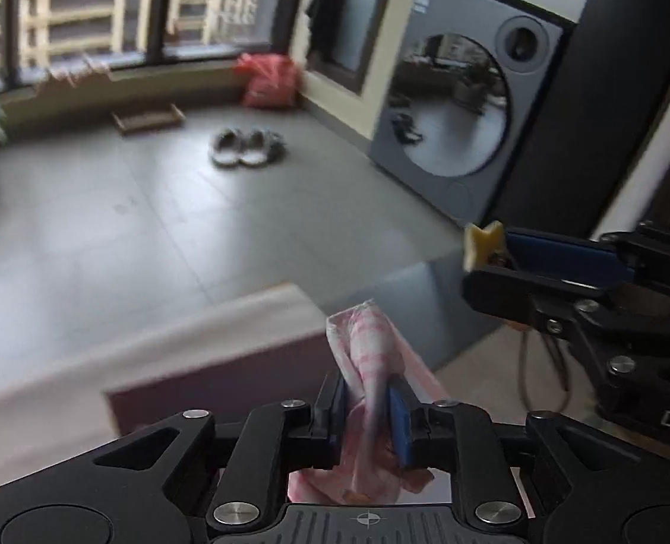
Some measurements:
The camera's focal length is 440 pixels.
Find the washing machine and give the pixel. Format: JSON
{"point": [460, 99]}

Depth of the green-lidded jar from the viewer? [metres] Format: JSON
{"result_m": null}

